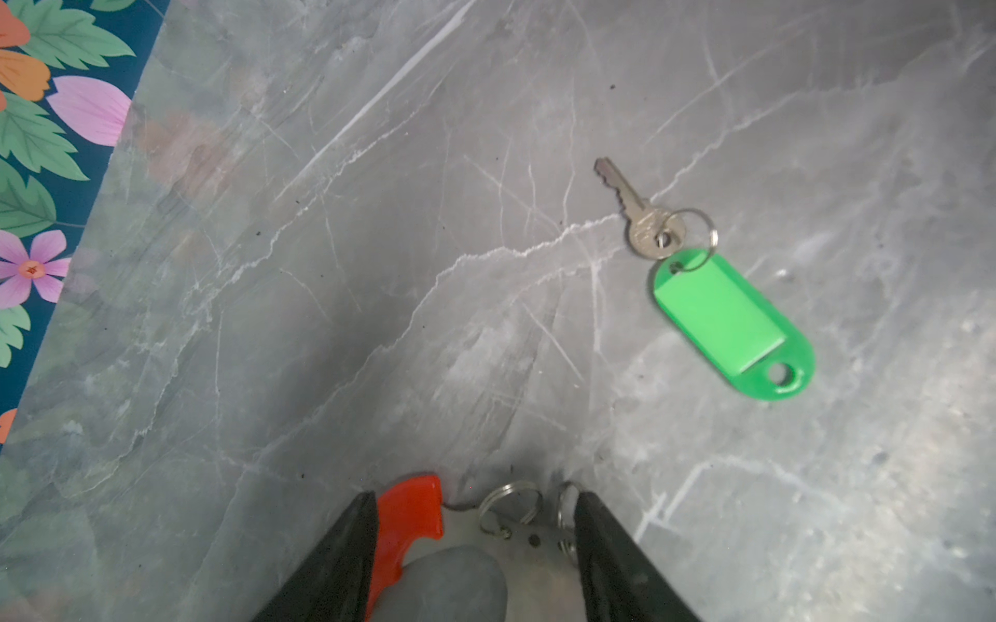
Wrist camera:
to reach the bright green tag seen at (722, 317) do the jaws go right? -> yes
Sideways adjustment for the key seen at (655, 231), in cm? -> right by 5.9 cm
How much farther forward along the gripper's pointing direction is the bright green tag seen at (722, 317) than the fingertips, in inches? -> 1.2 in
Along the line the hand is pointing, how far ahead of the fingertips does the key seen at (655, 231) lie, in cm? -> 5.1 cm
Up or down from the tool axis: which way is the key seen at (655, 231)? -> up
